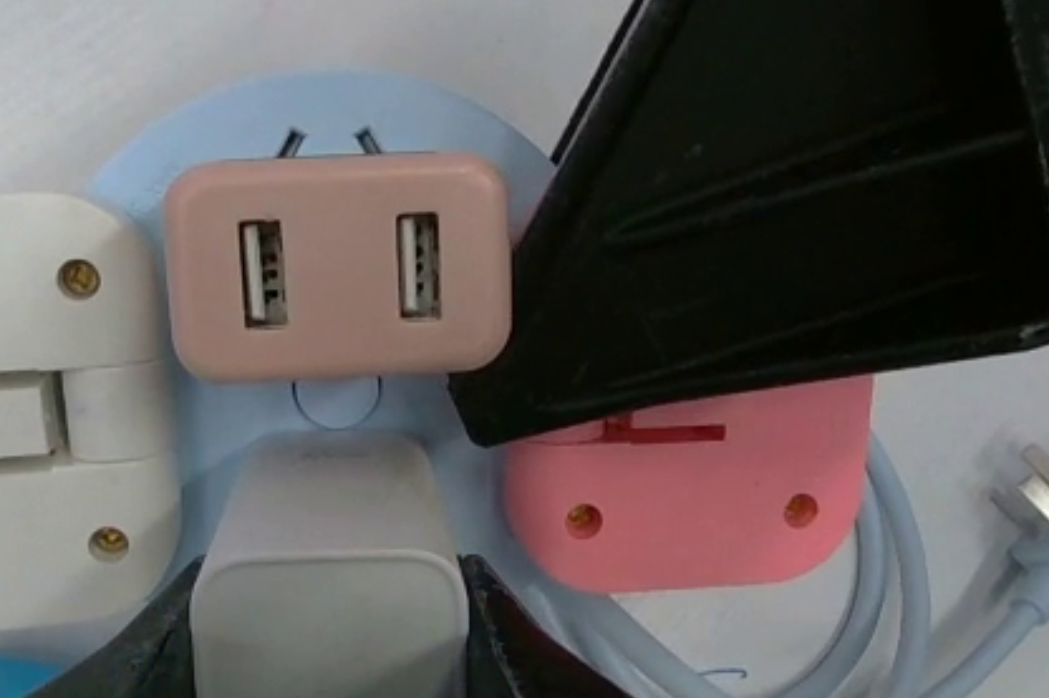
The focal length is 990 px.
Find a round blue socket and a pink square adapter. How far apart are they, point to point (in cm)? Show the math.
Round blue socket: at (293, 112), depth ≈ 15.1 cm
Pink square adapter: at (724, 490), depth ≈ 15.4 cm
Difference across the image ≈ 8.9 cm
Depth difference = 15.4 - 15.1 = 0.3 cm
Total distance = √(difference across the image² + depth difference²) = √(8.9² + 0.3²) = 8.9 cm
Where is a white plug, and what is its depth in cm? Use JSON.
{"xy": [326, 608], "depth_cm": 10.8}
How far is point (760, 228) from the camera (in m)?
0.122
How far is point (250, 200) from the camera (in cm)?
11.0
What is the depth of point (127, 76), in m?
0.270
